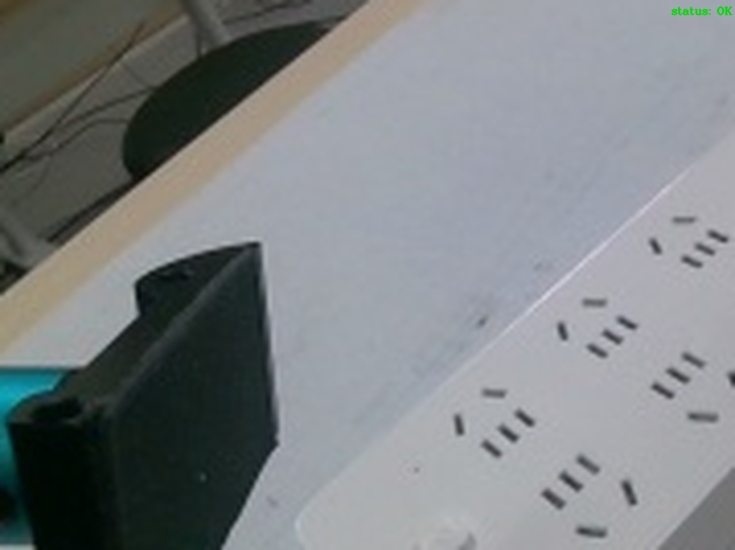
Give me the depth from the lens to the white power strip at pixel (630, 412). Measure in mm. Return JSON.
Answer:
{"estimate_mm": 230}
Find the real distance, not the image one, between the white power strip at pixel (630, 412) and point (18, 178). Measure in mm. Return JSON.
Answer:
{"estimate_mm": 2253}
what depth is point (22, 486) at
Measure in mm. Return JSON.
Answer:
{"estimate_mm": 75}
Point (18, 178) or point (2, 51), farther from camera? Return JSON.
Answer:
{"estimate": "point (18, 178)"}
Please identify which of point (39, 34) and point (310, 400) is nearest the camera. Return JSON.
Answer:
{"estimate": "point (310, 400)"}
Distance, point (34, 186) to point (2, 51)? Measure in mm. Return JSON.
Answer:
{"estimate_mm": 500}
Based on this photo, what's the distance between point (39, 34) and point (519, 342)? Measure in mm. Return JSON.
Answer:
{"estimate_mm": 1739}
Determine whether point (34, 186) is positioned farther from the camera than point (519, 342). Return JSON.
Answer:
{"estimate": true}
